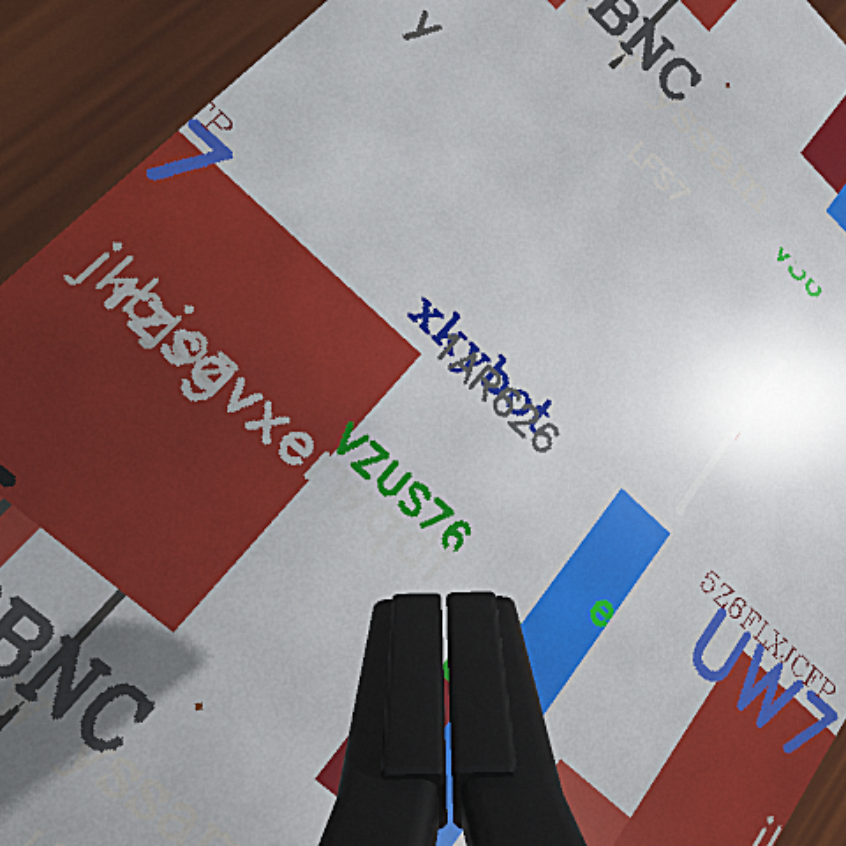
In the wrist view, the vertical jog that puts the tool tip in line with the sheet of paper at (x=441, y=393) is 8 millimeters up.
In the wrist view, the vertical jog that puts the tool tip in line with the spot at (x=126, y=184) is 51 millimeters up.
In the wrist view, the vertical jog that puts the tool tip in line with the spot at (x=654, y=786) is 71 millimeters down.
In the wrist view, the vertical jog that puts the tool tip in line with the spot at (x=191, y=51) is 74 millimeters up.
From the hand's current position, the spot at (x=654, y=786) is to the right.
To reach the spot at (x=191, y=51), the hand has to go left.
